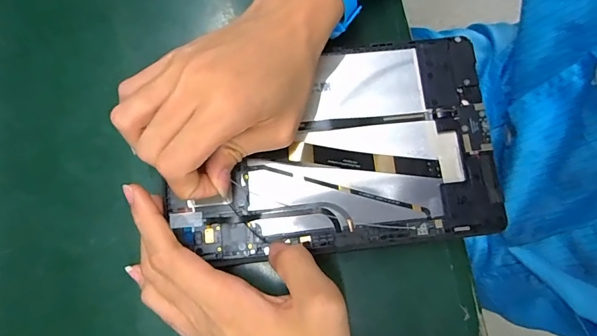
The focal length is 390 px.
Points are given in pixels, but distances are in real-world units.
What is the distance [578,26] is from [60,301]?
16.63 inches

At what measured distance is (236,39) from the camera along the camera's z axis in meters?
0.246

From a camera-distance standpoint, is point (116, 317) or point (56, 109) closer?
point (116, 317)

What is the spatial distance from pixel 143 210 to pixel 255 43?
0.123 metres

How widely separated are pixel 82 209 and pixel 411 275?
0.844 feet

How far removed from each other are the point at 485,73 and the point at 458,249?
0.797 ft

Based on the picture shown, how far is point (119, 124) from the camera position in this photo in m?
0.230

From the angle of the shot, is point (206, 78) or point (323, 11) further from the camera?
point (323, 11)

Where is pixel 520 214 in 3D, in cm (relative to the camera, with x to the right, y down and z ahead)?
(19.7, 4.1, 34.7)

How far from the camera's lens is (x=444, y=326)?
0.945ft

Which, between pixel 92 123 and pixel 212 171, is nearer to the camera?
pixel 212 171

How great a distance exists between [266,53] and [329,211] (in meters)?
0.117

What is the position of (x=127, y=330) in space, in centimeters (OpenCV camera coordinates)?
(-12.5, 11.8, 28.6)

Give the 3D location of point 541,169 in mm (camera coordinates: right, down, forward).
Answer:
(200, 1, 322)

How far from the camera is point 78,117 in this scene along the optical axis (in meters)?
0.314

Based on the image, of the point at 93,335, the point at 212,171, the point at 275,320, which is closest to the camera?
the point at 275,320

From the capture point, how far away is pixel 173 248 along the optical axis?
0.226 meters

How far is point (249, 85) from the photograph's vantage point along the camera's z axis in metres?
0.234

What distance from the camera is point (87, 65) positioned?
0.330 metres

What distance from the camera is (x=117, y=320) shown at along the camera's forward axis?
28.7 centimetres

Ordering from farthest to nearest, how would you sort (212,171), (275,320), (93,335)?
(93,335)
(212,171)
(275,320)

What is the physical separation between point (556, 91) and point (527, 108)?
1.09 inches

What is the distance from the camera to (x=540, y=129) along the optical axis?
12.16 inches
